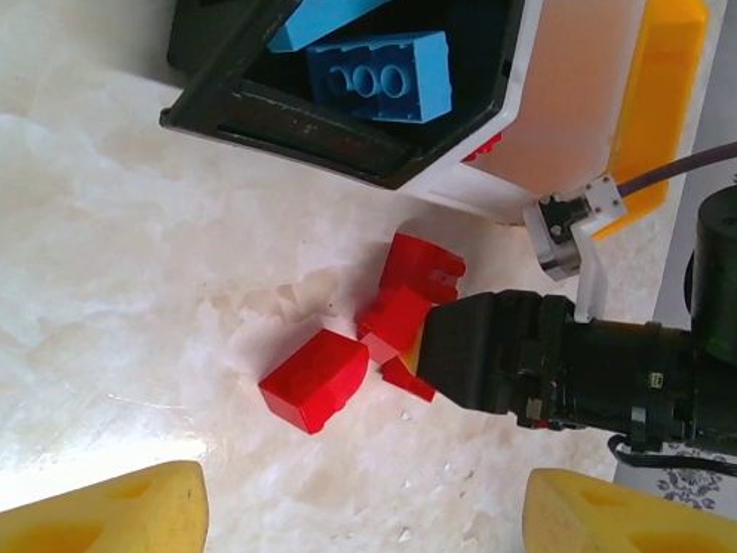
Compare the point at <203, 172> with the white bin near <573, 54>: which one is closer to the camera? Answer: The point at <203, 172> is closer.
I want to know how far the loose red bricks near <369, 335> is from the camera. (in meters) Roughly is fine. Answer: 0.30 meters from the camera.
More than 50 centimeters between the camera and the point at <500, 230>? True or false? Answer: False
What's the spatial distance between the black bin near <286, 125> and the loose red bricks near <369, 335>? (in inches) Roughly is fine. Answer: That's roughly 5 inches.
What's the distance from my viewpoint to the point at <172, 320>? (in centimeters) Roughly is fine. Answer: It's about 24 centimeters away.
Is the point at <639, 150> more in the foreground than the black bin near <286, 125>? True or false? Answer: False
